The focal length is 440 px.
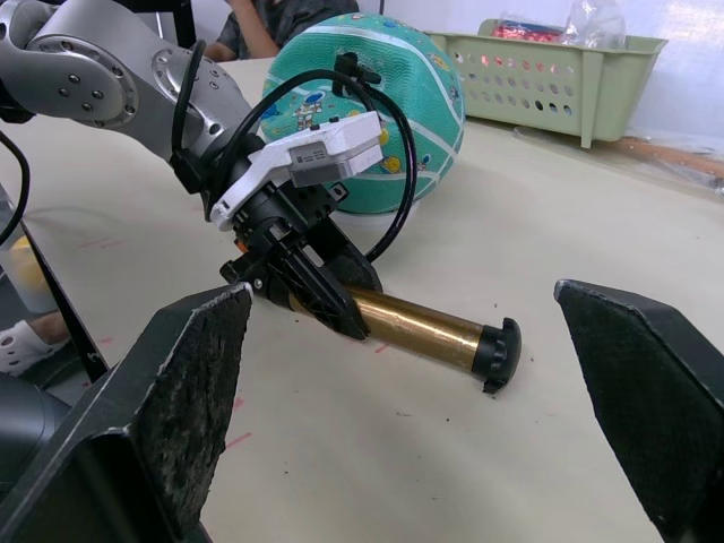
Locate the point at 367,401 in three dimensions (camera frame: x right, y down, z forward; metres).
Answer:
(0.003, 0.072, 0.246)

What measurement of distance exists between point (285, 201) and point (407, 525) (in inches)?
6.86

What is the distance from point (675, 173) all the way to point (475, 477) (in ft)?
1.598

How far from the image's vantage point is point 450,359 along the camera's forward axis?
26.6 centimetres

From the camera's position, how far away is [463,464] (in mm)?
218

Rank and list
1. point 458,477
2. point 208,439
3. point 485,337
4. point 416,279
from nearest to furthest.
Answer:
point 208,439
point 458,477
point 485,337
point 416,279

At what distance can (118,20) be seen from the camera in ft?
0.795

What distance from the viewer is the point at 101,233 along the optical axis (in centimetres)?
36.2

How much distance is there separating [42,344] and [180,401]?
3.992 feet

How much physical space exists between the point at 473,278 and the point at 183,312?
288mm

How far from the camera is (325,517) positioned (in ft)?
0.637

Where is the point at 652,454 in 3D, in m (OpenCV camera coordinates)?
(0.046, 0.029, 0.070)

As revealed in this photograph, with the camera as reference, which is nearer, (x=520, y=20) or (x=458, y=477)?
(x=458, y=477)

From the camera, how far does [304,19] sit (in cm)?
115.6

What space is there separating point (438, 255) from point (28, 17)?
0.296 m

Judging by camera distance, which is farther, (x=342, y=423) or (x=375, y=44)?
(x=375, y=44)

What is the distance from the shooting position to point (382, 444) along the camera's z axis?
22.5cm

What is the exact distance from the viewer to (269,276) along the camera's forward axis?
282mm

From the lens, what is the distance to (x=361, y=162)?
244 mm

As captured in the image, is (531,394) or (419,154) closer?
(531,394)

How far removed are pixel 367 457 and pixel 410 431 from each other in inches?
1.07

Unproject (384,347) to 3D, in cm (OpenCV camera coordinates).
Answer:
(1.4, 4.8, 27.7)

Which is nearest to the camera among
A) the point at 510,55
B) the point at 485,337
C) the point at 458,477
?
the point at 458,477
